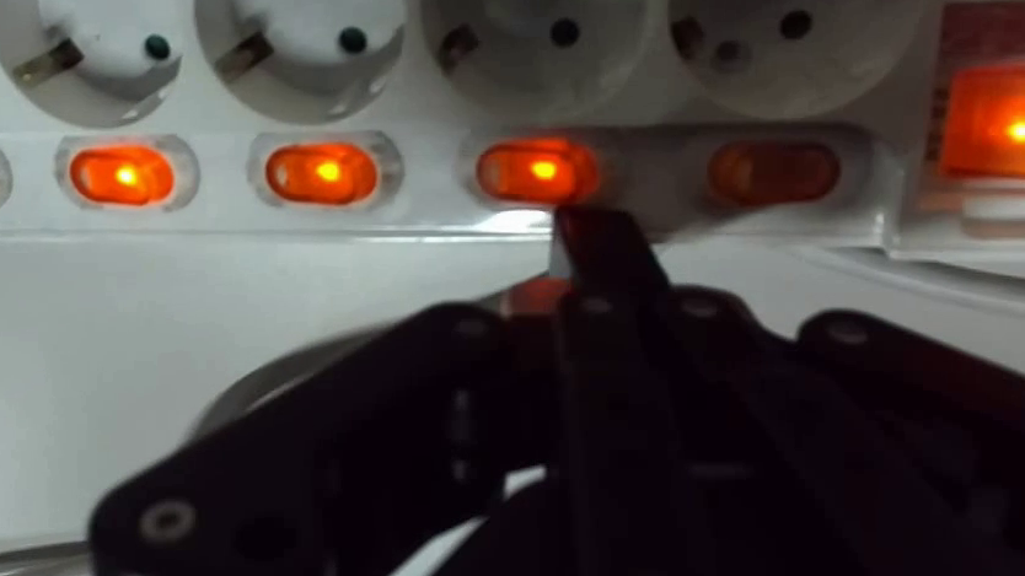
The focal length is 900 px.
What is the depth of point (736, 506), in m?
0.091
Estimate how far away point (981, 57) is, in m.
0.148
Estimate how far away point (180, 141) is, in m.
0.176
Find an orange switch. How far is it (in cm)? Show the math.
Pixel: (1018, 117)
Edges: (1017, 178), (1021, 64)
Apparent size = sqrt((1021 - 1017)^2 + (178 - 64)^2) = 114 px
Physical size: about 2.0 cm
Depth = focal length * physical size / apparent size = 900 * 2.0 / 114 = 15.8 cm
